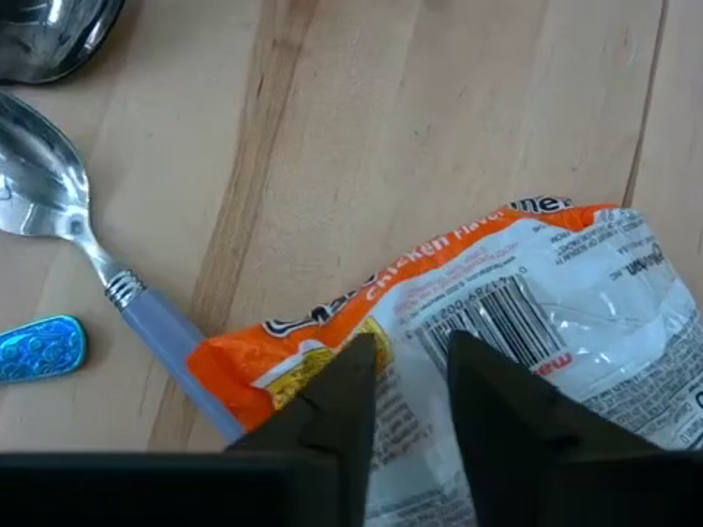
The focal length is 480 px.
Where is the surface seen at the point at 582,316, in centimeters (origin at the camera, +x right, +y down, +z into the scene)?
(5.5, 1.3, 11.0)

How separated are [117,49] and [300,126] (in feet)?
0.214

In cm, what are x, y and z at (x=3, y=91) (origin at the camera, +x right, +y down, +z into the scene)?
(-10.3, -5.1, 14.4)

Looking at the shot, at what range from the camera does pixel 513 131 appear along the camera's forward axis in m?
0.160

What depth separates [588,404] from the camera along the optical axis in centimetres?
10.6

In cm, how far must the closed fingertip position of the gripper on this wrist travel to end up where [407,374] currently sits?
0.6

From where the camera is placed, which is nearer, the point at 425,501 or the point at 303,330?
the point at 425,501

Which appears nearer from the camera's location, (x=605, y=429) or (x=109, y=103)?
(x=605, y=429)

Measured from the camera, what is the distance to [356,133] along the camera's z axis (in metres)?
0.158

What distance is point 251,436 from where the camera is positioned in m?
0.062

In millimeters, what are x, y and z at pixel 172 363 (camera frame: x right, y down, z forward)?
(-51, 29, 137)

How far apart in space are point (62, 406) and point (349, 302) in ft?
0.301

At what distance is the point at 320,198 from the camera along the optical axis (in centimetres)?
15.4

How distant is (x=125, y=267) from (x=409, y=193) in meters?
0.092

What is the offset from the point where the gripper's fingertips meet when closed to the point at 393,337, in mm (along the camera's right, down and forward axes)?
(-4, -3, 4)

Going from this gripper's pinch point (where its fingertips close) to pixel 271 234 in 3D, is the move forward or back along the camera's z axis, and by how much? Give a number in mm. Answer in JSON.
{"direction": "forward", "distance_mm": 43}

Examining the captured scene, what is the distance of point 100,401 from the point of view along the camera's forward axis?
0.143 m

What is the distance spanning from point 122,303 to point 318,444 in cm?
10.4

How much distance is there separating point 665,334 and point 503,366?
54mm

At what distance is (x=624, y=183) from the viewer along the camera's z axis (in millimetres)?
159

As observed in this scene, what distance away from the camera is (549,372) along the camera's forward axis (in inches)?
4.24

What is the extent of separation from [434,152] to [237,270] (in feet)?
0.244

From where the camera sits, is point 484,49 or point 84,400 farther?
point 484,49

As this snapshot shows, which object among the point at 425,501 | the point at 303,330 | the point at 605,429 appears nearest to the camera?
the point at 605,429

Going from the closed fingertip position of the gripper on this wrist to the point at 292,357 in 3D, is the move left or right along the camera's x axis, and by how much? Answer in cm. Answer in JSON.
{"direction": "left", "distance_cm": 2.9}

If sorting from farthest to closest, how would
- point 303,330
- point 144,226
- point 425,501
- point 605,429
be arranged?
point 144,226, point 303,330, point 425,501, point 605,429

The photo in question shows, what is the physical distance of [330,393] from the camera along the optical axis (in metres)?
0.074
